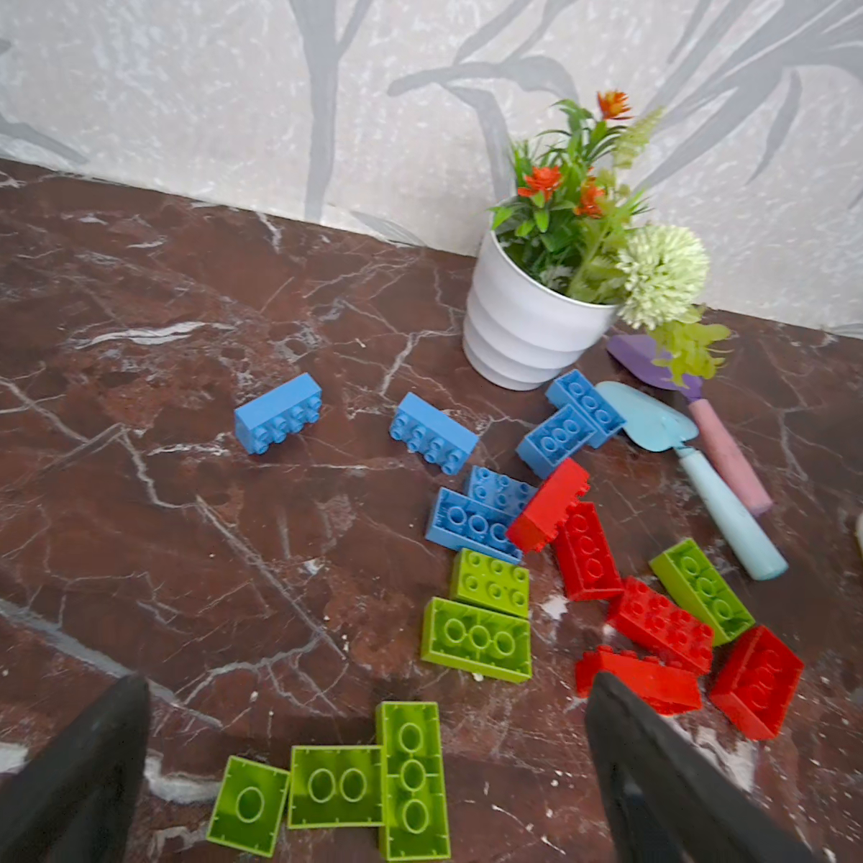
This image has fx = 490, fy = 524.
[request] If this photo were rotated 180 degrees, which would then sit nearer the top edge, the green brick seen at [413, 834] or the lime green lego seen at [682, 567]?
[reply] the green brick
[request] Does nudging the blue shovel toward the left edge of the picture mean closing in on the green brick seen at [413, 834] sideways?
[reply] yes
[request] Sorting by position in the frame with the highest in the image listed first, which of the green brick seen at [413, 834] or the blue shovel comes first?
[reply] the blue shovel
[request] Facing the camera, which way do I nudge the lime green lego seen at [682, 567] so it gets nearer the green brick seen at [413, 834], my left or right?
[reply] right
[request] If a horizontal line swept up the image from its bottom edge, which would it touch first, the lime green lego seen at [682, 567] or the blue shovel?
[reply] the lime green lego
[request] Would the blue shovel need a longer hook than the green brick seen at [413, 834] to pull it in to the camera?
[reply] yes
